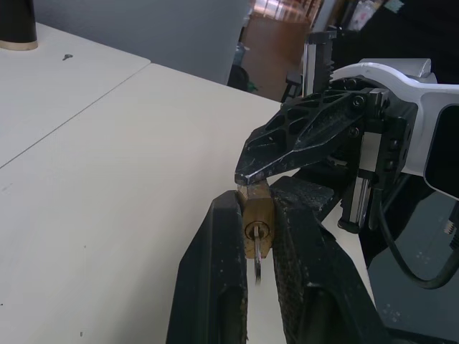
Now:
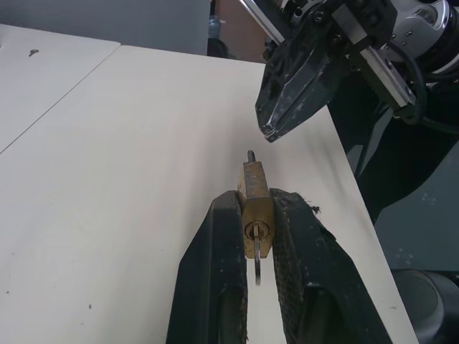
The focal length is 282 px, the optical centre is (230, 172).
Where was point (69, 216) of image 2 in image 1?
[77, 229]
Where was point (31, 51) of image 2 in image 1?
[66, 55]
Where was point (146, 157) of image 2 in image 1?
[159, 180]
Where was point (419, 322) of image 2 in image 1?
out of view
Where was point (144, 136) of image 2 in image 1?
[160, 159]
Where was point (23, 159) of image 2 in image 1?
[41, 163]
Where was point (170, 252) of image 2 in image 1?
[169, 283]
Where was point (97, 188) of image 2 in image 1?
[108, 204]
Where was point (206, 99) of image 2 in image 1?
[224, 131]
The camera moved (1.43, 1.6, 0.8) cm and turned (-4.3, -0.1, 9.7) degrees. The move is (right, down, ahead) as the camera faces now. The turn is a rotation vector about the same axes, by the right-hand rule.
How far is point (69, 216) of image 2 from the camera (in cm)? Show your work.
Match in image 1: (77, 229)
Lens distortion: small
With the camera's turn undone = (77, 229) rotated by (4.3, 0.1, -9.7) degrees = (90, 232)
Shift in x = 90 - 69 = 21 px
Pixels from centre = 90 - 230 = -140 px
Depth = (focal length * move right - pixels from centre * move ahead) / shift = (282 * 1.43 - (-140) * 0.8) / 21 = (403.26 - (-112)) / 21 = 515.26 / 21 = 24.5 cm
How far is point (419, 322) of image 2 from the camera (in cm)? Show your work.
Match in image 1: out of view, so can't triangulate
Depth by eye ≈ 32.3 cm
